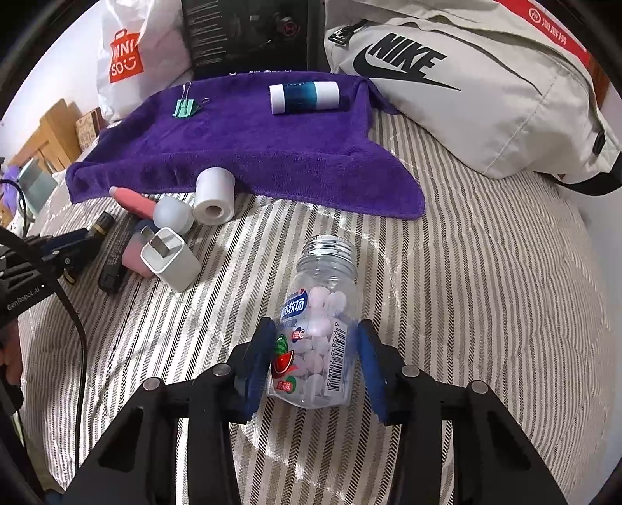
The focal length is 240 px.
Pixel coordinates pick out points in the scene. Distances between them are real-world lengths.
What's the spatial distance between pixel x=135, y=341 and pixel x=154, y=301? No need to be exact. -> Going straight from pixel x=135, y=341 to pixel x=154, y=301 covers 3 cm.
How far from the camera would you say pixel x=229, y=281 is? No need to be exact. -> The camera is separated from pixel x=229, y=281 by 14 cm.
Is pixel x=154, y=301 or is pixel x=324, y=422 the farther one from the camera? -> Of pixel x=154, y=301 and pixel x=324, y=422, the one with the larger depth is pixel x=154, y=301.
